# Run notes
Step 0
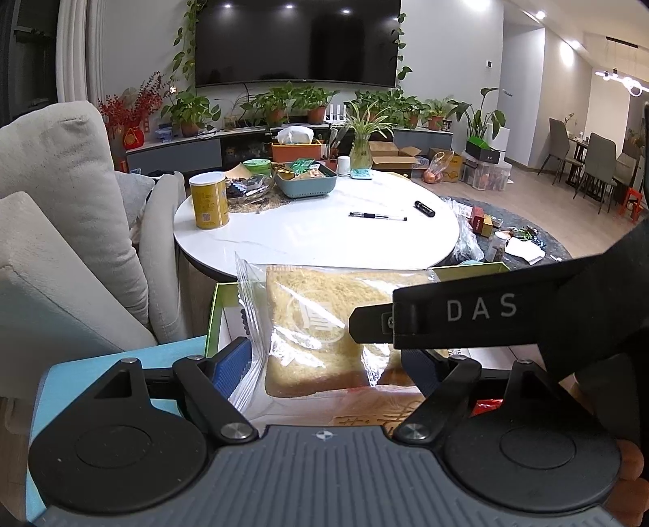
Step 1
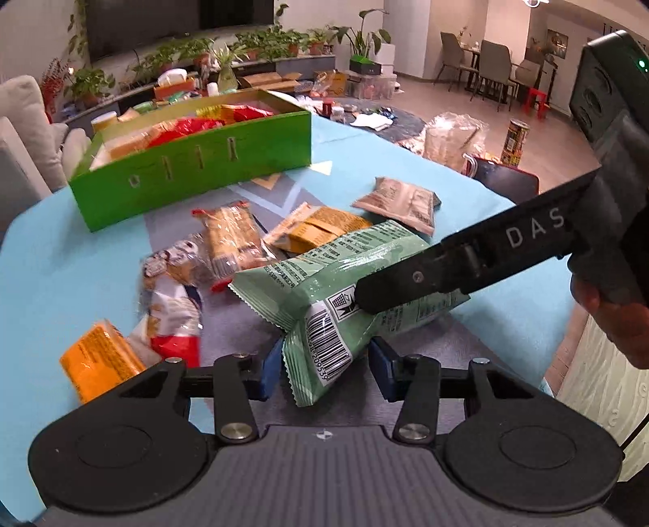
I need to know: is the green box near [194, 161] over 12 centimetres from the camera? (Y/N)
Y

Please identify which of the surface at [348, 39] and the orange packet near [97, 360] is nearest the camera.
the orange packet near [97, 360]

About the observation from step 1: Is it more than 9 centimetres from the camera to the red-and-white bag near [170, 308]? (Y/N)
Y

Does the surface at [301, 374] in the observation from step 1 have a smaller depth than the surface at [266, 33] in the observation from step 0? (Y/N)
Y

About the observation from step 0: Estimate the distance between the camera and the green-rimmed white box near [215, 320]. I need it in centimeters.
approximately 19.5 centimetres

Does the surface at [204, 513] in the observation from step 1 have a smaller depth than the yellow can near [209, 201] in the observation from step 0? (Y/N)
Y

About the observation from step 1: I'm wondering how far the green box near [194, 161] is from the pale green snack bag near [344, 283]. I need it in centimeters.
approximately 21.7 centimetres

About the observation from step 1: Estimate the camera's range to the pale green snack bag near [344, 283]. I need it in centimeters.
approximately 14.9 centimetres

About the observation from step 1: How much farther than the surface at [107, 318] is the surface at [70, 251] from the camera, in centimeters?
approximately 5.0 centimetres

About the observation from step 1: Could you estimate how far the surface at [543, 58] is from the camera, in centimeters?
approximately 287.6 centimetres

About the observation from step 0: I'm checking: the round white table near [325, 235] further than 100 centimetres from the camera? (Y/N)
N

